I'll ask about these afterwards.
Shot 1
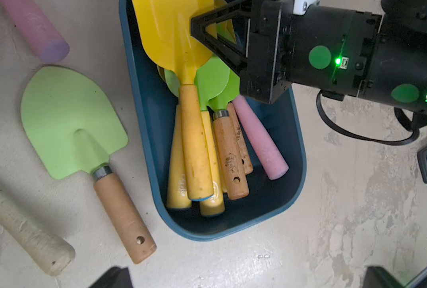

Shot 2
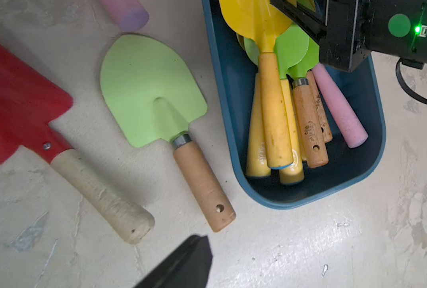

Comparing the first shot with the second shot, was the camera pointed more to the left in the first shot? no
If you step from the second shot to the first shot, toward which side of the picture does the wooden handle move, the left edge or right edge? left edge
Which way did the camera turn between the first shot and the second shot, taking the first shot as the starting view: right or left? left
